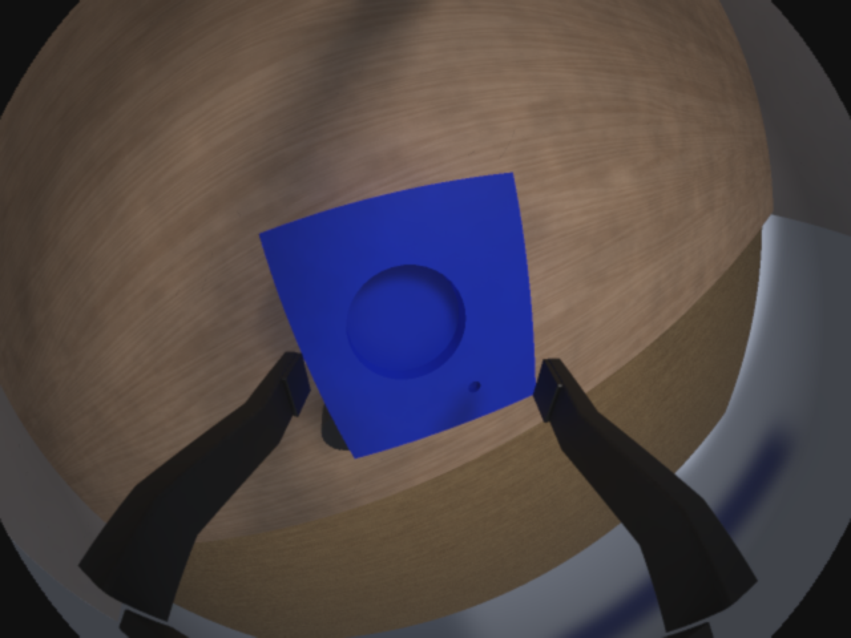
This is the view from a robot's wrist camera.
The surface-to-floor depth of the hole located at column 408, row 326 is 9 mm.
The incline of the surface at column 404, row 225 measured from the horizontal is 0°.
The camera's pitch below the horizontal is 66°.
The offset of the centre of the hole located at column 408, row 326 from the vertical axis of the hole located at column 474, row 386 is 49 mm.
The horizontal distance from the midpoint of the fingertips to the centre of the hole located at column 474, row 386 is 43 mm.
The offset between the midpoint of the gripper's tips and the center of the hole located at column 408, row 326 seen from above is 9 mm.
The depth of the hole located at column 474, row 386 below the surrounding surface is 3 mm.
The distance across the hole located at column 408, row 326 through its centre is 52 mm.
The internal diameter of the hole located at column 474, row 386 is 7 mm.
